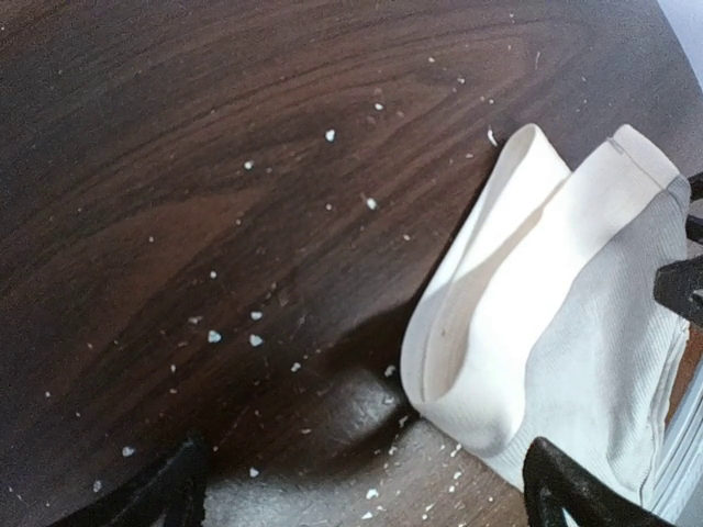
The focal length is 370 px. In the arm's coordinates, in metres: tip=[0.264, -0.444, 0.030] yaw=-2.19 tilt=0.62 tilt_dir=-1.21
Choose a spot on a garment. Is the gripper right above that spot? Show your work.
Garment: at (540, 335)
Spot straight below the gripper: (344, 439)
Offset right in the picture ≈ 0.075 m
Offset up in the picture ≈ 0.031 m
Picture right, in the arm's axes = (cos(yaw), sin(yaw)) = (cos(-2.19), sin(-2.19)) = (-0.580, -0.814)
Picture up, in the arm's axes = (-sin(yaw), cos(yaw)) = (0.814, -0.580)
Move = offset right · picture right + offset up · picture up = 0.075 · (-0.580, -0.814) + 0.031 · (0.814, -0.580) = (-0.018, -0.079) m
Goal = tip + move = (0.264, -0.444) + (-0.018, -0.079) = (0.246, -0.523) m
Length of the move = √((-0.018)² + (-0.079)²) = 0.081 m
Lined up (within 0.02 m)? 0.081 ≥ 0.02, so no
